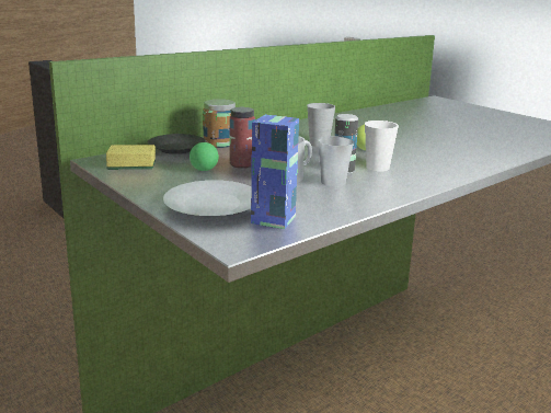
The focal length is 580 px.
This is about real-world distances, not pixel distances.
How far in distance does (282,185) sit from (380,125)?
1.547 feet

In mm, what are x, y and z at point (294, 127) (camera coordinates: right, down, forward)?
(33, -141, 1036)

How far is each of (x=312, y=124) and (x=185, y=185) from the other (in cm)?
46.4

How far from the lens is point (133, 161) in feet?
4.448

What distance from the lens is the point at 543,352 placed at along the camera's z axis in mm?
2226

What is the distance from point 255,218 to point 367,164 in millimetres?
429

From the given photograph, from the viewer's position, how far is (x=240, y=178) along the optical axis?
132.7cm

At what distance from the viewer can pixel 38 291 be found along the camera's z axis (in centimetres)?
254.6

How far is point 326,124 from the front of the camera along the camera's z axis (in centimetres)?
154.4

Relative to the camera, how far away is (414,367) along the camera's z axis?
212.9 cm

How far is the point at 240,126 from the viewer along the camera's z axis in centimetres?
134.5

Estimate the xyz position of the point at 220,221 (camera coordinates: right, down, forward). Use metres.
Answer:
(-0.102, 0.028, 1.102)

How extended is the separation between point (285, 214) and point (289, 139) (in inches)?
5.44

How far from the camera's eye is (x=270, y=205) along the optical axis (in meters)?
1.069

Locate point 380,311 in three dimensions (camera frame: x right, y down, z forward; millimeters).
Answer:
(437, 434, 2459)

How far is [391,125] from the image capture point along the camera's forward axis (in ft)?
4.597

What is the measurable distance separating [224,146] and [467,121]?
851 millimetres
